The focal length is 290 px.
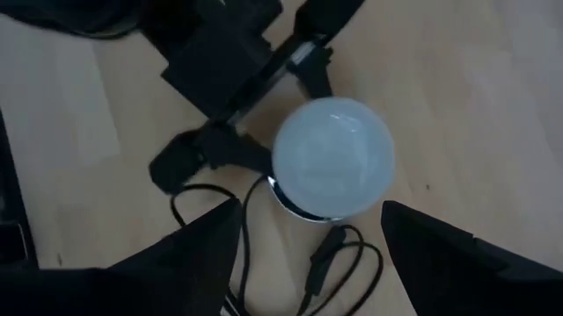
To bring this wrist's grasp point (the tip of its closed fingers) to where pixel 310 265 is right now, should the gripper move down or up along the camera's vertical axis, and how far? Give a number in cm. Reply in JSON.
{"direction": "down", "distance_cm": 7.9}

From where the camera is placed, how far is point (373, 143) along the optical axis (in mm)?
130

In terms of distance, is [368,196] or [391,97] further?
[391,97]

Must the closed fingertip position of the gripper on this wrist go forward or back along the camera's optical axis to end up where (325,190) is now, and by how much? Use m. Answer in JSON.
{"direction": "forward", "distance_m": 0.022}

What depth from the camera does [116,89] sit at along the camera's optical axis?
0.29 m

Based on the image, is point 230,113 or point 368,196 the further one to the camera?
point 230,113

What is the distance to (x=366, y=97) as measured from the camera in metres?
0.27

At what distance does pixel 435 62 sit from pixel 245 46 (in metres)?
0.21

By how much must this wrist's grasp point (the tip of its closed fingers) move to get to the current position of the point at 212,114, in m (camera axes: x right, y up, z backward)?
(-0.046, 0.041, -0.034)

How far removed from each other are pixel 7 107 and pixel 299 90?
1.012ft

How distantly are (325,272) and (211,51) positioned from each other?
20.3 cm

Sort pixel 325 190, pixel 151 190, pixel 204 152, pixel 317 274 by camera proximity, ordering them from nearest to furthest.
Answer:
pixel 325 190
pixel 204 152
pixel 317 274
pixel 151 190

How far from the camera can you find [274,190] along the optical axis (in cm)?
25.5

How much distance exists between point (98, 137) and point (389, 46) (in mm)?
300

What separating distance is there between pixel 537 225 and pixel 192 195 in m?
0.31

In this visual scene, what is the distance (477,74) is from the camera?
0.26 metres

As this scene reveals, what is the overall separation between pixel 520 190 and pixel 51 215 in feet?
1.47

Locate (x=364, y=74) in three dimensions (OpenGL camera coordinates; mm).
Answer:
(76, 80, -267)

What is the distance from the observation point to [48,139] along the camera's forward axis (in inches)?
11.52

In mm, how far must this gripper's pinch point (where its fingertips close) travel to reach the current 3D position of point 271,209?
163

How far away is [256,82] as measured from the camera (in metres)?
0.19

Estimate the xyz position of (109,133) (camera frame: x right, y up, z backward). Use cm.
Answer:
(-17.6, 2.6, -28.7)

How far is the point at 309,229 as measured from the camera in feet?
0.86

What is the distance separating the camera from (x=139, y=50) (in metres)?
0.29

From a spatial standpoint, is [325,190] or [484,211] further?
[484,211]

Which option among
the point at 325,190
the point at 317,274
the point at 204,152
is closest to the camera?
the point at 325,190

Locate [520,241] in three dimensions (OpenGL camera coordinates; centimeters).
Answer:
(20.5, -7.1, -24.5)
